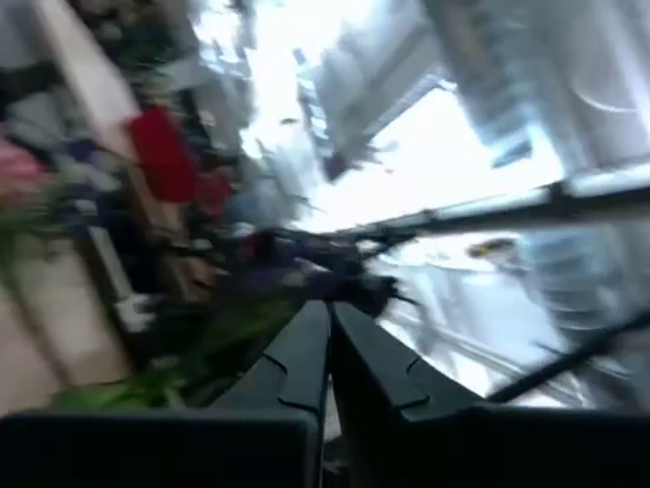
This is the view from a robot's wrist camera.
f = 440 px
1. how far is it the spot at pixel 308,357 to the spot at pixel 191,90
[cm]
About 522.3 cm, straight-line.
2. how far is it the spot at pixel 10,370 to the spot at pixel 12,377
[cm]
About 0.7 cm, straight-line.
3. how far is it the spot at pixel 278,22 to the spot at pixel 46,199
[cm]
About 490.6 cm, straight-line.
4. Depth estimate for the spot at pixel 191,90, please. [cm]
Depth: 477.6 cm.
